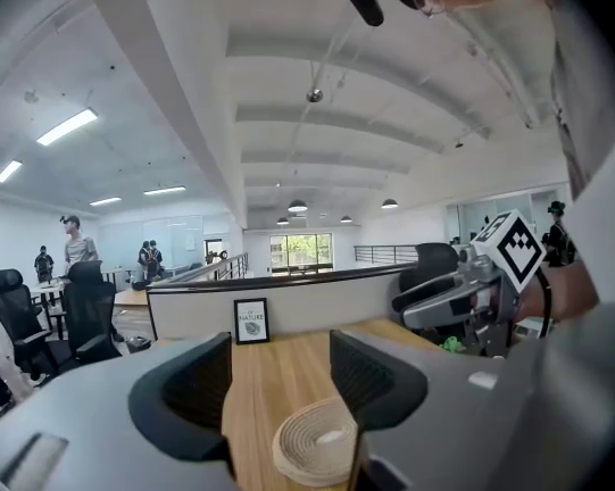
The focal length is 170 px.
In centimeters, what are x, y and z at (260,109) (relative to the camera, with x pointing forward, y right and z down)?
(277.6, -82.4, -267.8)

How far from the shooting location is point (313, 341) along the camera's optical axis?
702 mm

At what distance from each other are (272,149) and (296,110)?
1451 millimetres

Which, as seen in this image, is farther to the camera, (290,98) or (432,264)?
(290,98)

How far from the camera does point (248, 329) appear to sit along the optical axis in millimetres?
690

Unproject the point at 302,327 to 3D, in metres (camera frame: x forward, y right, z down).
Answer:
(0.808, -0.016, 0.414)

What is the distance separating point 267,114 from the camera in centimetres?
286.5

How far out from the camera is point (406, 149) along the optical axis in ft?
14.70

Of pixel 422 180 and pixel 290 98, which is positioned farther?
pixel 422 180

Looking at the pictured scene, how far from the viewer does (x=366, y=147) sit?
14.636ft

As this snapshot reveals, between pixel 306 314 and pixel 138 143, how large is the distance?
183.76 inches

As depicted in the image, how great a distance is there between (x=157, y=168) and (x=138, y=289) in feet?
12.94

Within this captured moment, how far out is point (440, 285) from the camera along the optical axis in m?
0.22

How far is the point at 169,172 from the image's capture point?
3815mm

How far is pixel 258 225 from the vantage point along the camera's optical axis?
578.2 centimetres

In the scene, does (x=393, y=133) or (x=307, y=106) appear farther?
(x=393, y=133)

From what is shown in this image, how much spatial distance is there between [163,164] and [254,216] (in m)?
3.29
